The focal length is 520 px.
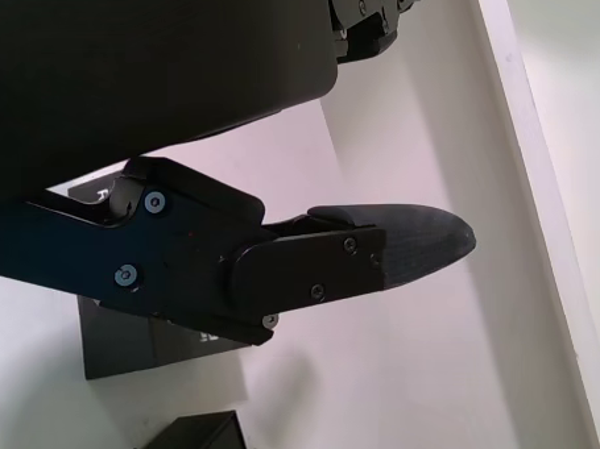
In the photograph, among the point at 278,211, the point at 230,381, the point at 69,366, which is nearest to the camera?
the point at 69,366

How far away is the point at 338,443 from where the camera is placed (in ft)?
1.23

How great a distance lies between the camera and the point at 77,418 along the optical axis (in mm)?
196

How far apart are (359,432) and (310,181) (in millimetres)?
209

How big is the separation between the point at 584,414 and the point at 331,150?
33.6 cm

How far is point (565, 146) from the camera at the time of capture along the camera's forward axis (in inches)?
18.51

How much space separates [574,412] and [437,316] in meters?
0.15

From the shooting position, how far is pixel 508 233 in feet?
1.61

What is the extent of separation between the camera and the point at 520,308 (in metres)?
0.49

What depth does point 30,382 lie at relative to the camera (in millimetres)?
182

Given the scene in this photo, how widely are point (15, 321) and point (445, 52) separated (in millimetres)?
435

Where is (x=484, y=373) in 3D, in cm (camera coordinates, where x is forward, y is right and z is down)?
(50.9, 17.9, 14.4)

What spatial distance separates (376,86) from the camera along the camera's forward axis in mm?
506

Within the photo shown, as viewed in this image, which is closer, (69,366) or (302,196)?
(69,366)

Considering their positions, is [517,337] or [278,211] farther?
[517,337]

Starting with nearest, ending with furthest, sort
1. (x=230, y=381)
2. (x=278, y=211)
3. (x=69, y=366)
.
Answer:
(x=69, y=366)
(x=230, y=381)
(x=278, y=211)

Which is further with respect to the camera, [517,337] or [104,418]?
[517,337]

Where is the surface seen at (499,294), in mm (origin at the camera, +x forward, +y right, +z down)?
(498, 190, 66)

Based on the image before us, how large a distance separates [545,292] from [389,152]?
19.7 cm

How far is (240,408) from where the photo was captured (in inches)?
11.30

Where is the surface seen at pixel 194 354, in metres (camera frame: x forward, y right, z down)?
(0.217, -0.044, 0.054)

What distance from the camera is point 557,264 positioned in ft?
1.48

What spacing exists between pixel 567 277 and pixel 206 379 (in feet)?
1.10
